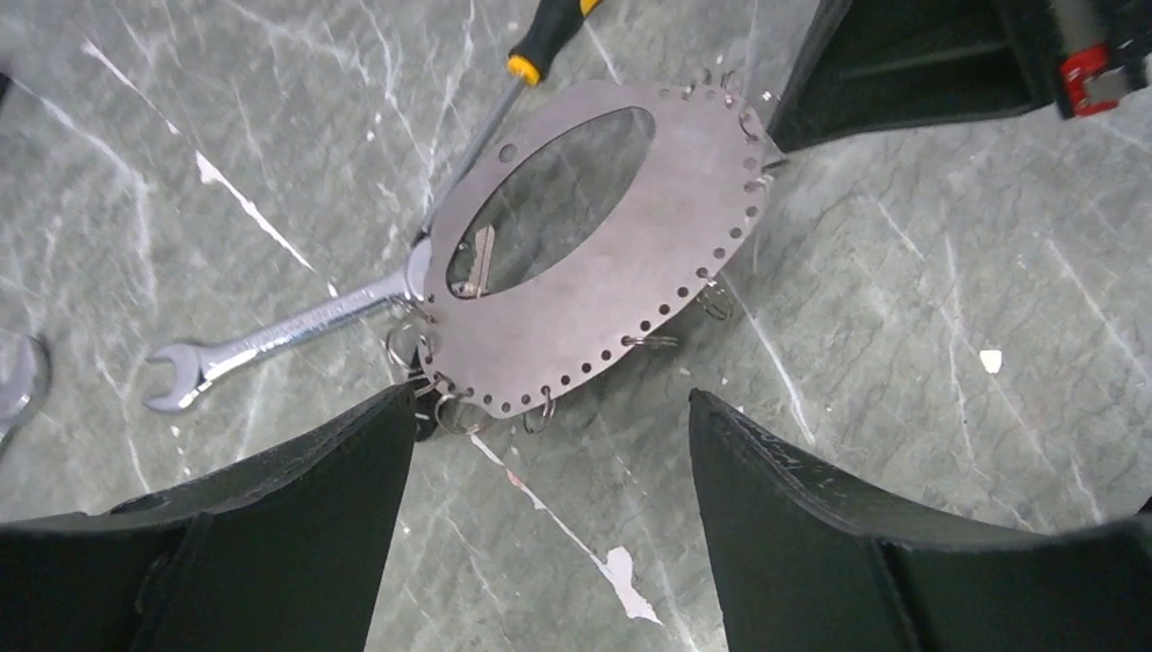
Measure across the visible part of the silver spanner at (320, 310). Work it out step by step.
Actual span ~ 13.7 cm
Endpoints: (174, 377), (429, 261)
Span in pixels = sqrt((429 - 174)**2 + (377 - 261)**2) = 280 px
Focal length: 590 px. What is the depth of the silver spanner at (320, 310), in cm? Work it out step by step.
Depth = focal length * actual span / span in pixels = 590 * 13.7 / 280 = 28.9 cm
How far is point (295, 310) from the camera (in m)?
0.286
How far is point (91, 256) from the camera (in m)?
0.308
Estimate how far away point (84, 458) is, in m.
0.284
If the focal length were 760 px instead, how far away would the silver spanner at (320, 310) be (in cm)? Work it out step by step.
Depth = focal length * actual span / span in pixels = 760 * 13.7 / 280 = 37.2 cm
